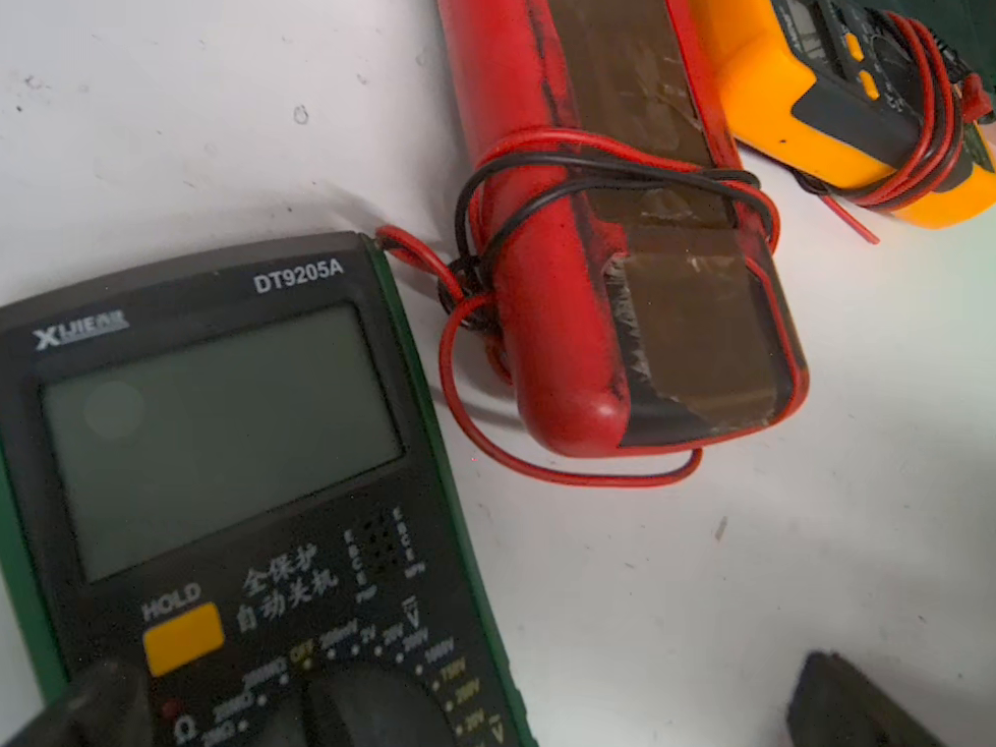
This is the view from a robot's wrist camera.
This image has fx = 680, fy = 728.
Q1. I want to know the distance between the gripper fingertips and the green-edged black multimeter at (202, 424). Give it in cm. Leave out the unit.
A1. 7.2

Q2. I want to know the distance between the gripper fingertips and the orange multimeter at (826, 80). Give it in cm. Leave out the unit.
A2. 19.8

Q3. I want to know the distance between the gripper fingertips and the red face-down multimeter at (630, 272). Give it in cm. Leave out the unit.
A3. 9.7

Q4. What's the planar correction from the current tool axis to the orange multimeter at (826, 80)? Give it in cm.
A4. right: 11.0; up: 4.9

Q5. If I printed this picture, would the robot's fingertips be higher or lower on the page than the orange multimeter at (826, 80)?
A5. lower

